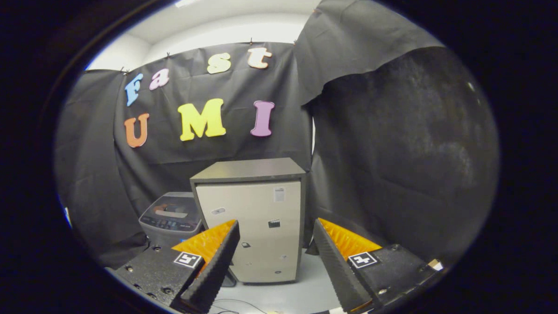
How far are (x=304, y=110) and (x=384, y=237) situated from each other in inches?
39.94

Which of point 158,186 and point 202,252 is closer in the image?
point 202,252

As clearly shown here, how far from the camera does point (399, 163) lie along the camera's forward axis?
386mm

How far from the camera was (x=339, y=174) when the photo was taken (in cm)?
80.7

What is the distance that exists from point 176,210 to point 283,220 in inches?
25.51

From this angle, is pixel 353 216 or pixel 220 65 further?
pixel 220 65

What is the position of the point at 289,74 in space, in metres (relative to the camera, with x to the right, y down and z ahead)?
(0.085, -0.763, 1.027)

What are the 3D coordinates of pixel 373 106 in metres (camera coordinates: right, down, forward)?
(0.353, -0.221, 0.453)

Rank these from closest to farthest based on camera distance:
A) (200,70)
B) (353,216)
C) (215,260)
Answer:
1. (215,260)
2. (353,216)
3. (200,70)

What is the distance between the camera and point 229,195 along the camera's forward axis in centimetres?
46.7

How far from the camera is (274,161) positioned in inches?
26.89

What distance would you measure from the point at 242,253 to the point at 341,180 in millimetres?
679

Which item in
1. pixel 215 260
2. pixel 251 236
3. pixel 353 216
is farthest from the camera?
pixel 353 216

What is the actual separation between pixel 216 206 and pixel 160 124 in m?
0.981

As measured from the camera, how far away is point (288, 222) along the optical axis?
513mm

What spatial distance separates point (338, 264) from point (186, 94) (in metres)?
1.298

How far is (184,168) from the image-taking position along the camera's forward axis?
0.996m

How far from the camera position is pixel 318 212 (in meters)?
1.074

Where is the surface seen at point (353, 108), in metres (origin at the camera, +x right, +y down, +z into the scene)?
(0.329, -0.249, 0.574)

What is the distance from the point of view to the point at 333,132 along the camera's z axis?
31.64 inches

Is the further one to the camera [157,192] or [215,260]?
[157,192]

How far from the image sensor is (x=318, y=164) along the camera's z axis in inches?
40.45

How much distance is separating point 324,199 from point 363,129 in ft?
2.179
